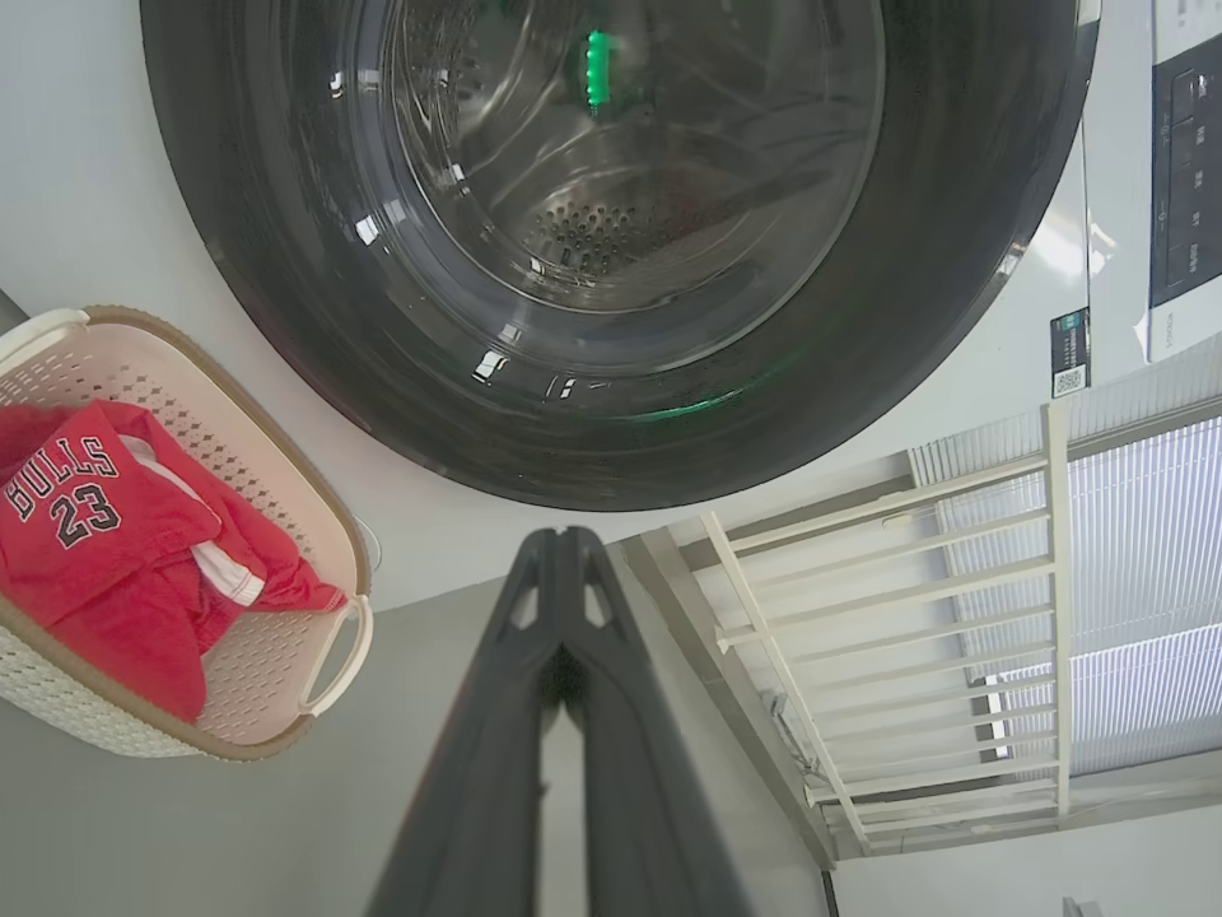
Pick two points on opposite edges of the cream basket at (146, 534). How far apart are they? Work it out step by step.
Actual size: about 26.2 cm
Endpoints: (2, 696), (259, 407)
Size in pixels = sqrt((259 - 2)^2 + (696 - 407)^2) = 387 px
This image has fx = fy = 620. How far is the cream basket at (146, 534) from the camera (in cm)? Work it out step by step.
Distance = focal length * actual size / size in pixels = 620 * 26.2 / 387 = 42.0 cm
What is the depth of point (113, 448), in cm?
38.4
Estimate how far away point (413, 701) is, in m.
0.80
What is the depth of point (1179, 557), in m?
1.85
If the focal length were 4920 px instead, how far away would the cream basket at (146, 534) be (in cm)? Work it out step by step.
Distance = focal length * actual size / size in pixels = 4920 * 26.2 / 387 = 333.1 cm
